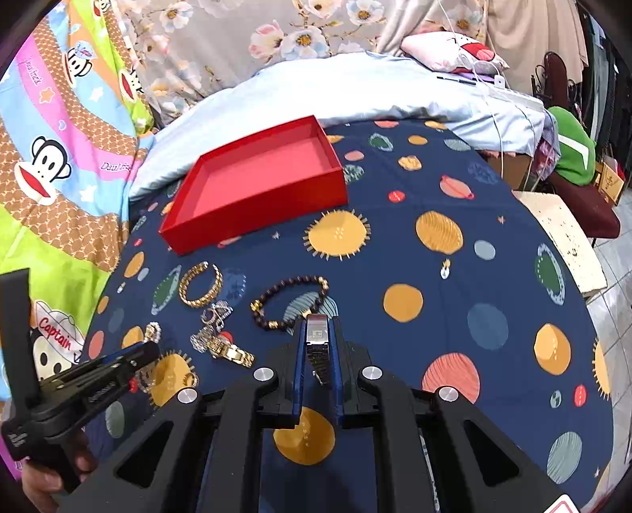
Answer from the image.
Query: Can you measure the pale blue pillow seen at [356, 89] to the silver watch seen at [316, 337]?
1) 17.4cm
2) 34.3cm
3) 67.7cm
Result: 3
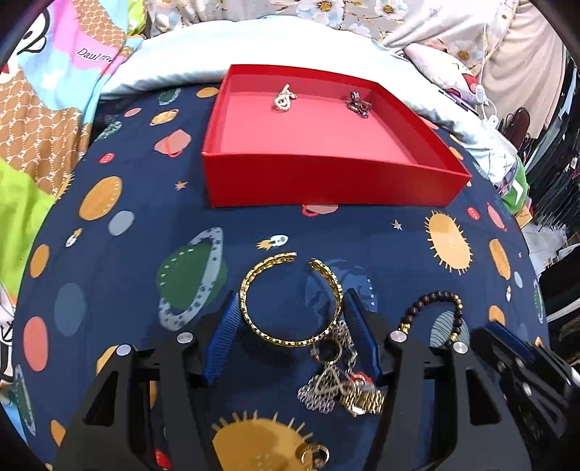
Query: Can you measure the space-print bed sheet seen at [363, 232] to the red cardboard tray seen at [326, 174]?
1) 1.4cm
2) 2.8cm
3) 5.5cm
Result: 3
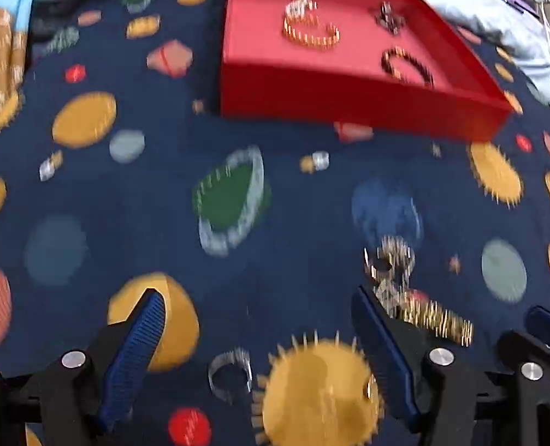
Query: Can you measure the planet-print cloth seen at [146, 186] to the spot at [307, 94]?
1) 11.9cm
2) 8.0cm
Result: 1
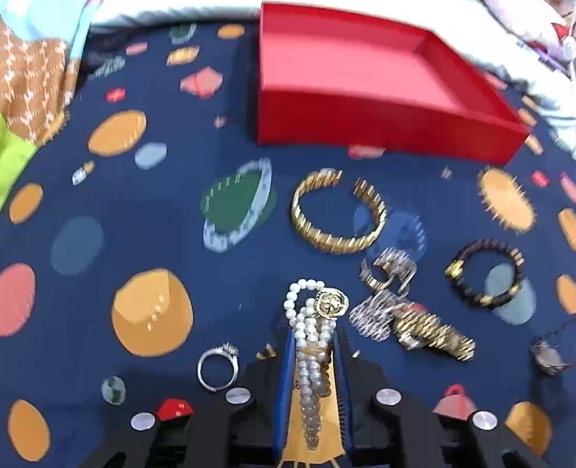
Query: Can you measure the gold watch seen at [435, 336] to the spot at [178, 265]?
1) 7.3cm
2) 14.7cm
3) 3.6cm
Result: 2
